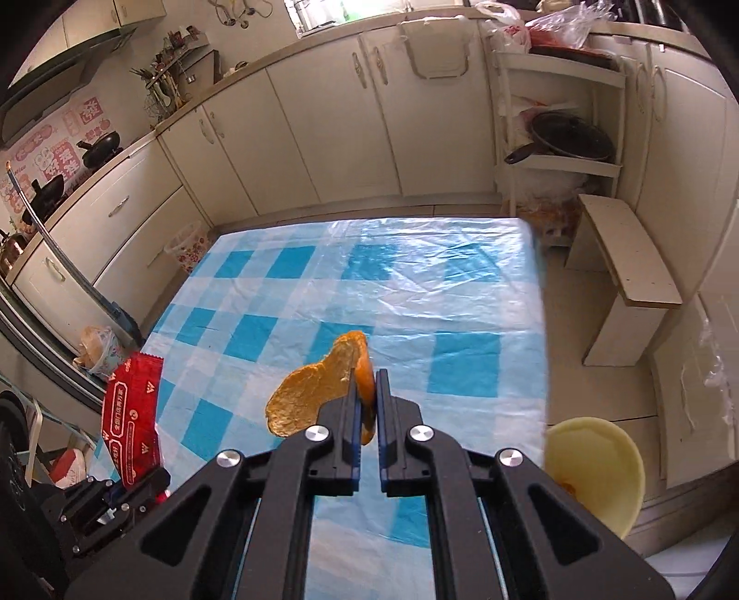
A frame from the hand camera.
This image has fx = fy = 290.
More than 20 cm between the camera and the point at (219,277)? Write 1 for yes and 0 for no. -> 1
